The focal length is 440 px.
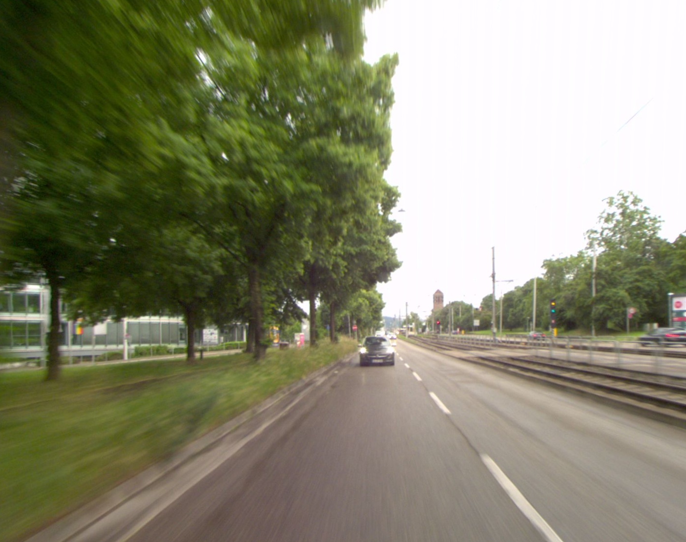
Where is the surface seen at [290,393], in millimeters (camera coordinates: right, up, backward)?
(-1254, -3024, -10770)

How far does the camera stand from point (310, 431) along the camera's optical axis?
24.3 feet

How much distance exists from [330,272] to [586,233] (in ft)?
183

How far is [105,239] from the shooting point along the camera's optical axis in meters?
11.4

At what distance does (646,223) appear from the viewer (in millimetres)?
56423

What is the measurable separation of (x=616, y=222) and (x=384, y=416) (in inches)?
2539

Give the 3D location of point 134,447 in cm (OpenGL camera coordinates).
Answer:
(-189, -162, -403)

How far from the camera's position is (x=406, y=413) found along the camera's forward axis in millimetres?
8272

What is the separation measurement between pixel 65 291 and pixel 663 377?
1795 cm

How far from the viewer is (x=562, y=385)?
33.1 feet

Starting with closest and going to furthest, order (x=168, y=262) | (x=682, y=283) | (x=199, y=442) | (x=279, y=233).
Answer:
(x=199, y=442) < (x=279, y=233) < (x=168, y=262) < (x=682, y=283)

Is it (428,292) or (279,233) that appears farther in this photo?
(428,292)

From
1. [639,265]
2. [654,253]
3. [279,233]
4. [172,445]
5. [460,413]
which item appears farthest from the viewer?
[654,253]

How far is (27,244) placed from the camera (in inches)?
524

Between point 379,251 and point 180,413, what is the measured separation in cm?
1818

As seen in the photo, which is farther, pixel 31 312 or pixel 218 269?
pixel 31 312

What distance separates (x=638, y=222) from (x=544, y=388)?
5763 centimetres

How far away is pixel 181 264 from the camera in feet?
60.7

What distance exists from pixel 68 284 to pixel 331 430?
42.3ft

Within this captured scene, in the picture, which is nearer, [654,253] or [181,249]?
[181,249]

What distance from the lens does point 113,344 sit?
62997 mm

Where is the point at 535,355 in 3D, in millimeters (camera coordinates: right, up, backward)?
(10161, -4412, -22157)

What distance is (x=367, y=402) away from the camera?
10.2 m
